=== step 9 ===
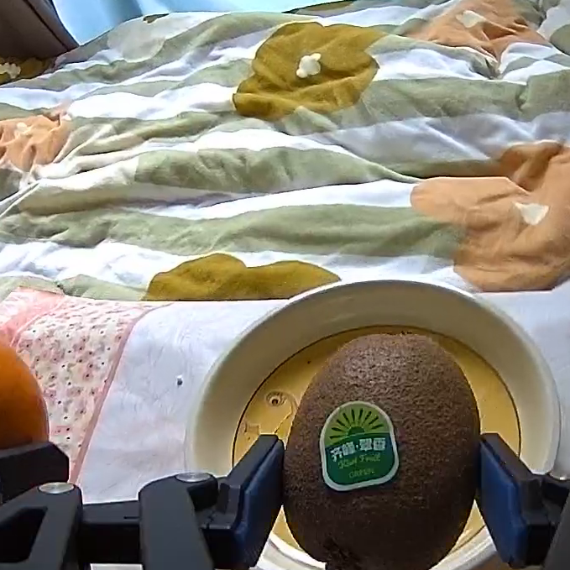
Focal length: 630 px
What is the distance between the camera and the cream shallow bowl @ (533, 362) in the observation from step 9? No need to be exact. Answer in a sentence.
The z-distance from the camera to the cream shallow bowl @ (533, 362) in the observation from step 9 is 33 cm.

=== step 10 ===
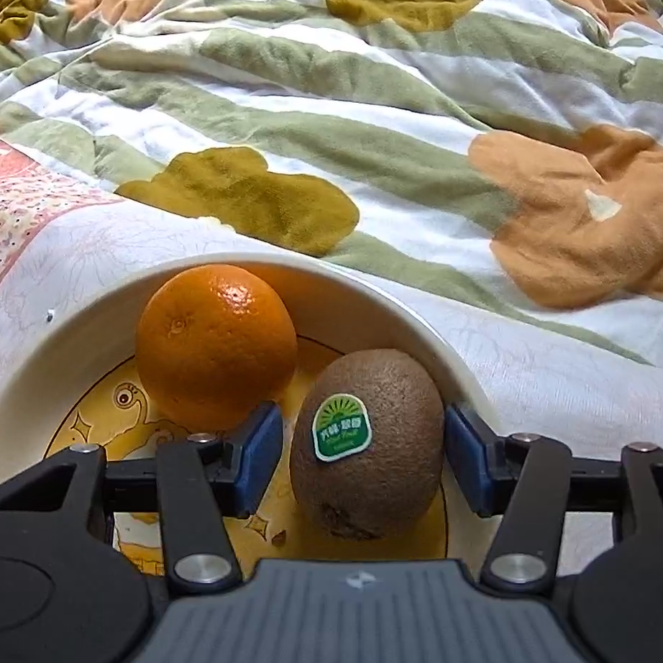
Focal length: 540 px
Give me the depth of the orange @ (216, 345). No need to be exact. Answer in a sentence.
The orange @ (216, 345) appears at a camera distance of 17 cm.

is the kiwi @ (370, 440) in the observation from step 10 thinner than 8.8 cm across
yes

